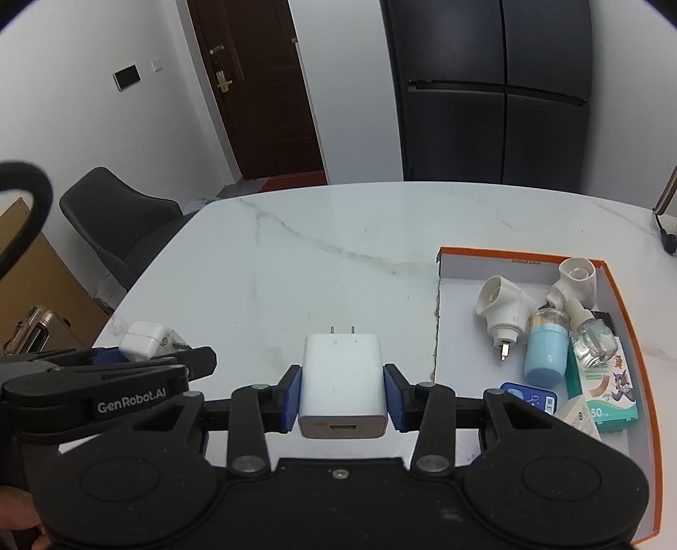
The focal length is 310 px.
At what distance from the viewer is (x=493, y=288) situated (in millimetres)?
314

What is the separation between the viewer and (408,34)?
87.1cm

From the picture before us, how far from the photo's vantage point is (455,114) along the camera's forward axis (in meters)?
1.07

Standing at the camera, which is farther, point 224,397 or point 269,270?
point 269,270

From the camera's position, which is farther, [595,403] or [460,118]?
[460,118]

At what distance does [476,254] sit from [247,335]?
0.30 m

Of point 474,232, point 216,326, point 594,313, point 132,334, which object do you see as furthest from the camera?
point 474,232

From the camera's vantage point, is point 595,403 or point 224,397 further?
point 224,397

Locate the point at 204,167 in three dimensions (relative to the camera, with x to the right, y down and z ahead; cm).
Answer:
(-104.0, -98.4, 210.1)

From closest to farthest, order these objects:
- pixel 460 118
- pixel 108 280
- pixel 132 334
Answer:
pixel 132 334 < pixel 460 118 < pixel 108 280

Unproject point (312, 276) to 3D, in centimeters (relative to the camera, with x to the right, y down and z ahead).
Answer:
(-4.0, -2.9, 44.5)

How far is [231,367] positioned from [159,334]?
19.2cm

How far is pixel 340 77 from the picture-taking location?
40.86 inches

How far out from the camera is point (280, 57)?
167.1 centimetres

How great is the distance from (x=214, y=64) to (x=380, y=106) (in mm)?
1607

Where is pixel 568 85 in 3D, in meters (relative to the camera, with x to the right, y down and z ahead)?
(0.931, -0.865, 0.810)

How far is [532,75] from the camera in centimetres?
84.5

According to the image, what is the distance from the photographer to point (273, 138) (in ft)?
7.09

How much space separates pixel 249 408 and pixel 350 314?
304mm

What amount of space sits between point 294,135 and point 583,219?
2130mm

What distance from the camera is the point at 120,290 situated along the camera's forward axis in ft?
4.13

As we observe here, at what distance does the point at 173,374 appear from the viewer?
0.13 meters

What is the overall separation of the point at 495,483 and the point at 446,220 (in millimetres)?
491
